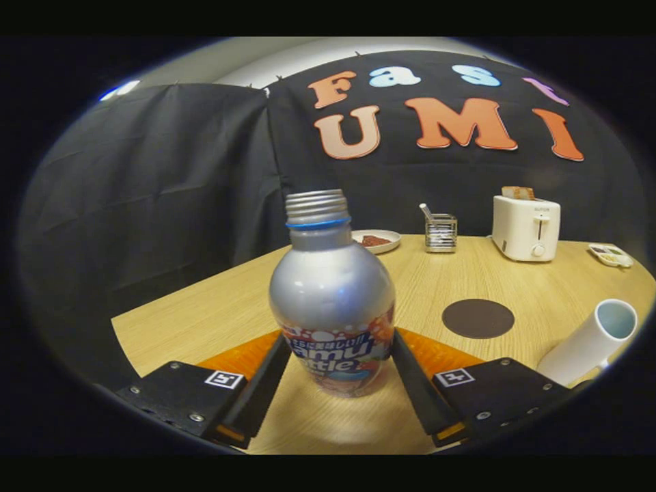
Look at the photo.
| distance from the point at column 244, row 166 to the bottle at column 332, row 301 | 1.233 m |
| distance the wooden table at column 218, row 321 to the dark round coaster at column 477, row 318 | 0.391 m |
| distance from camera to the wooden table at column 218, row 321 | 0.314 m |
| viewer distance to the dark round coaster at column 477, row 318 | 0.239 m |
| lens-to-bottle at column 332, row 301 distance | 0.097 m |
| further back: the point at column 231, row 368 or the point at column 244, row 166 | the point at column 244, row 166 |
